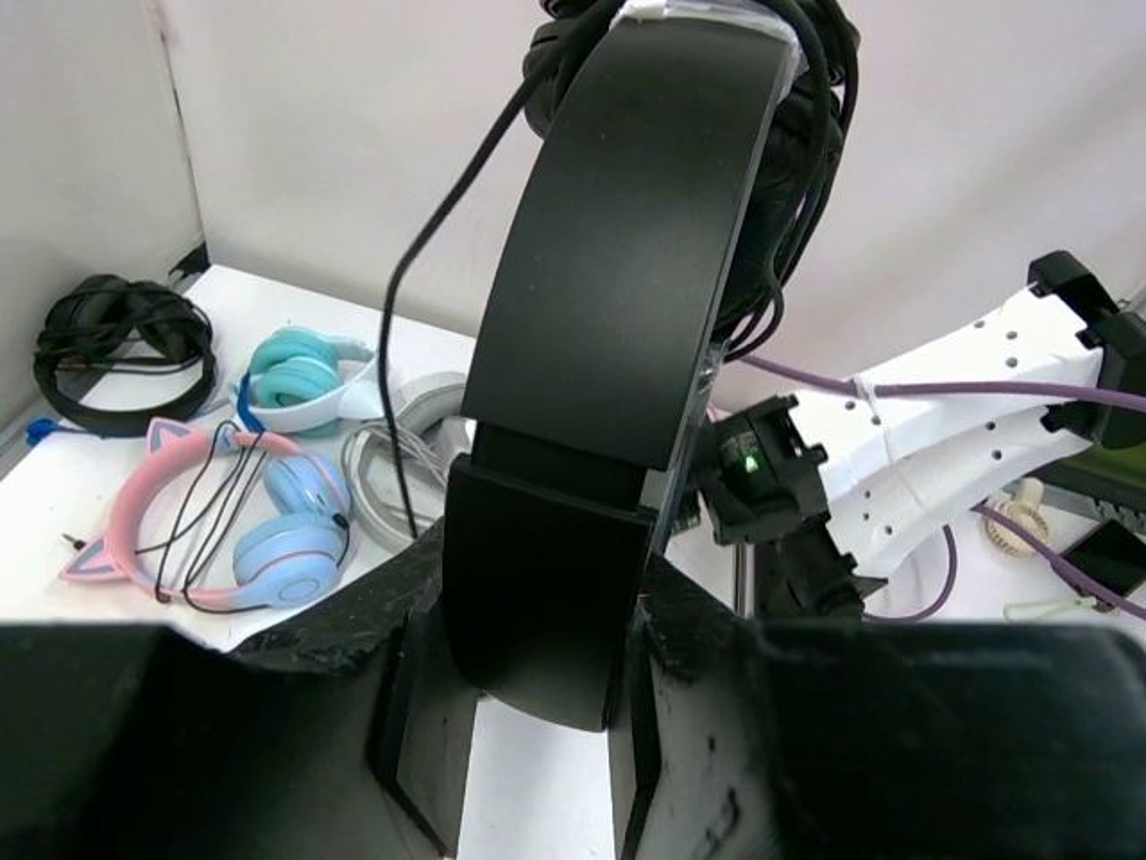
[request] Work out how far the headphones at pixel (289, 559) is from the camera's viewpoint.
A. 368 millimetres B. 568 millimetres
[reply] B
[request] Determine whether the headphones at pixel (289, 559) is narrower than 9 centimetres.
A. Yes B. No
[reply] B
